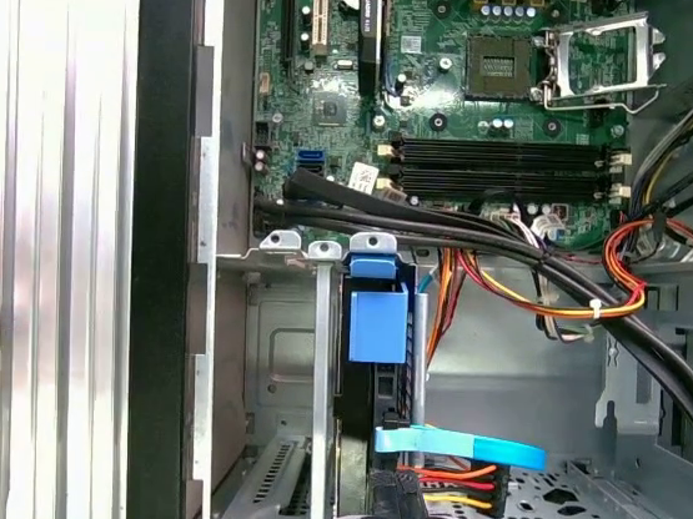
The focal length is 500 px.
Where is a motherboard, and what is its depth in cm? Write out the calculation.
Position in the image: (396, 94)
Opposite edges: (256, 107), (626, 121)
Span in pixels = sqrt((626 - 256)**2 + (121 - 107)**2) = 370 px
True span ~ 24.5 cm
Distance from the camera = focal length * true span / span in pixels = 500 * 24.5 / 370 = 33.1 cm
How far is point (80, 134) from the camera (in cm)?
34.1
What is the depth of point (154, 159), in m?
0.166
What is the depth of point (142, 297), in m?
0.166
